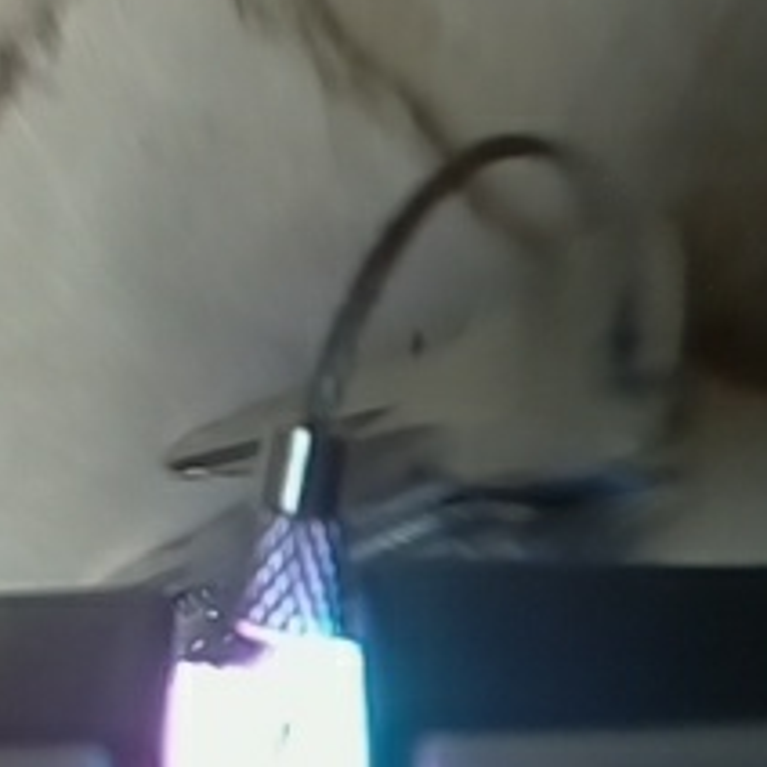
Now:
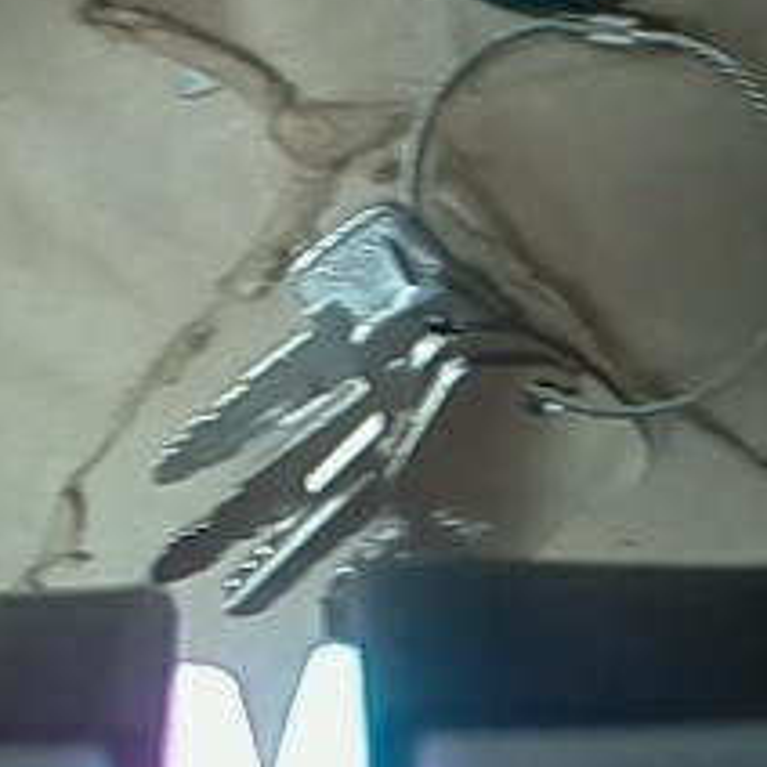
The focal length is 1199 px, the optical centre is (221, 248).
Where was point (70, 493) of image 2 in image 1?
out of view
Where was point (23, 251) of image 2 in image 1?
out of view
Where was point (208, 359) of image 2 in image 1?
out of view
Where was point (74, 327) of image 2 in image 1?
out of view
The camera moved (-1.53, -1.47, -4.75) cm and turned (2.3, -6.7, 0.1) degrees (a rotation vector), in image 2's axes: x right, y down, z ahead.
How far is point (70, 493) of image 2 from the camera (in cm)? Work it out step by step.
Same point in image 1: out of view, so can't triangulate
Estimated depth ≈ 17.3 cm
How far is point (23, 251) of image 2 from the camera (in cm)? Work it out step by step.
Same point in image 1: out of view, so can't triangulate
Estimated depth ≈ 17.1 cm
